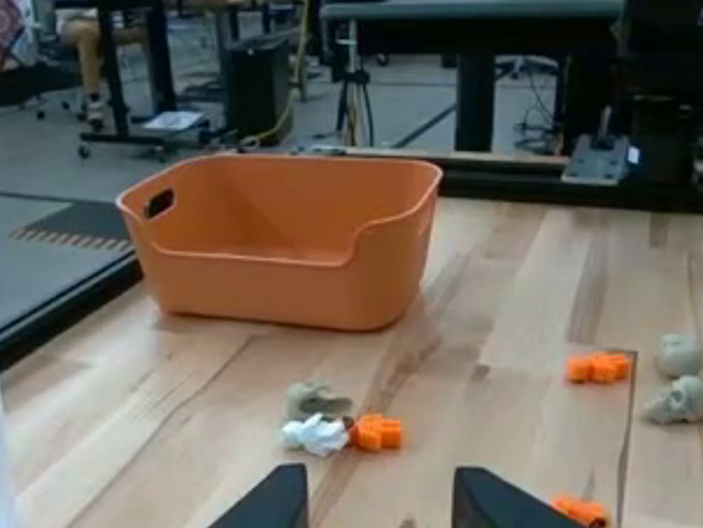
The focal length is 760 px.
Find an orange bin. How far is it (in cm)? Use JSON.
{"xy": [278, 236], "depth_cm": 60.0}
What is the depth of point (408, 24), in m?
1.038
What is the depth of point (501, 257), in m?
0.587
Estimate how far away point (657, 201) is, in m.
0.664
